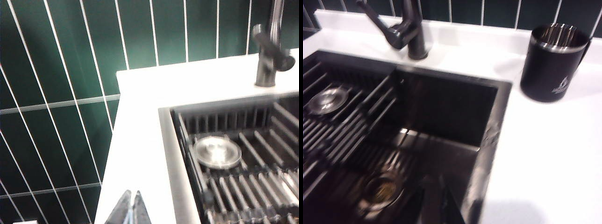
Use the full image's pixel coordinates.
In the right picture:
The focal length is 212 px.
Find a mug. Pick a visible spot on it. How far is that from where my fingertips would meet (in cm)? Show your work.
Where the fingertips would meet: at (435, 193), depth ≈ 9.6 cm
Mug: at (552, 65), depth ≈ 32.6 cm
Ahead = object depth - fingertip depth = 32.6 - 9.6 = 23.0 cm
Right of the fingertips ≈ 15.8 cm
Down from the fingertips ≈ -10.7 cm
Total distance = sqrt(ahead^2 + right^2 + down^2) = sqrt(23.0^2 + 15.8^2 + (-10.7)^2) = 29.9 cm
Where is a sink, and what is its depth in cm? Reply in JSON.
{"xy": [443, 107], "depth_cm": 50.1}
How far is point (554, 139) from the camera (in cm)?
32.8
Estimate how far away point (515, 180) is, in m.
0.283
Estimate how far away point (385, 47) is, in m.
0.556
